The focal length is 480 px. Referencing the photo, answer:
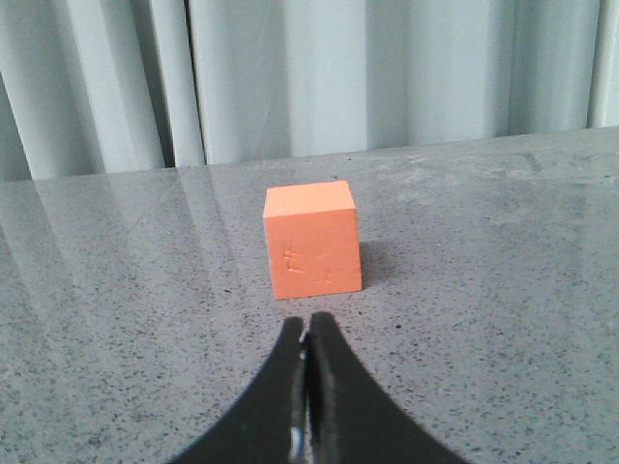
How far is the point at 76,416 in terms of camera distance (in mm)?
241

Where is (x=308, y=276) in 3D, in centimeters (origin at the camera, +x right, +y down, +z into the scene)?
(0.1, 3.7, 31.6)

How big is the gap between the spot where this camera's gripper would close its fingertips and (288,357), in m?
0.028

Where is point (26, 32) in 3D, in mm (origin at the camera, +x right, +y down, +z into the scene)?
(-361, -243, 619)

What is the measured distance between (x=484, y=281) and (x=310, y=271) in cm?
11.5

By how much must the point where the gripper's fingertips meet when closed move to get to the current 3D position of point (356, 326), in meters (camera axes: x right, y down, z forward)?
(0.027, 0.031, 0.169)

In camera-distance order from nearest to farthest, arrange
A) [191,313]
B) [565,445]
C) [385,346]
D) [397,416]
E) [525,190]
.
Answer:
[397,416]
[565,445]
[385,346]
[191,313]
[525,190]

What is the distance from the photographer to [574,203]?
0.419 meters

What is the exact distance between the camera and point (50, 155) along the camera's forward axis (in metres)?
0.679

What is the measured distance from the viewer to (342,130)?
0.654 metres

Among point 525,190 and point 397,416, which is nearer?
point 397,416

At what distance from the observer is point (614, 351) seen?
0.243 metres

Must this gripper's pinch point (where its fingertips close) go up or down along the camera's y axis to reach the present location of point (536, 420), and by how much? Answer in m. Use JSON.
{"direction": "down", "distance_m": 0.055}

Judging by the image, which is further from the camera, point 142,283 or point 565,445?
point 142,283

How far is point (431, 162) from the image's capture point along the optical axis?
577 millimetres

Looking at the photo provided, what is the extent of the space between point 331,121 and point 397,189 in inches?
7.61

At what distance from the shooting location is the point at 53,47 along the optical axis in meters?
0.639

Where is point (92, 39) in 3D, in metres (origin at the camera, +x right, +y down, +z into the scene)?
(-0.272, -0.231, 0.610)

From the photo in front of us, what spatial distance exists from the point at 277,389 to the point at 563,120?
683 millimetres

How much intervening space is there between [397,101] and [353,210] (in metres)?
0.396

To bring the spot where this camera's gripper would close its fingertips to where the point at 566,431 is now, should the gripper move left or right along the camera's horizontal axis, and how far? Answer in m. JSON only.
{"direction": "right", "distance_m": 0.106}

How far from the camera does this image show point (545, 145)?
0.589 m

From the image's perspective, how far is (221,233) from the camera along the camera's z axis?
1.448 ft

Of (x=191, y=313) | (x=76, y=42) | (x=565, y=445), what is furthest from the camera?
(x=76, y=42)

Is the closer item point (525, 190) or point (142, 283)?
point (142, 283)

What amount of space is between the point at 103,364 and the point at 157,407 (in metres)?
0.057

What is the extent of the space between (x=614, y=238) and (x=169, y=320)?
0.324 meters
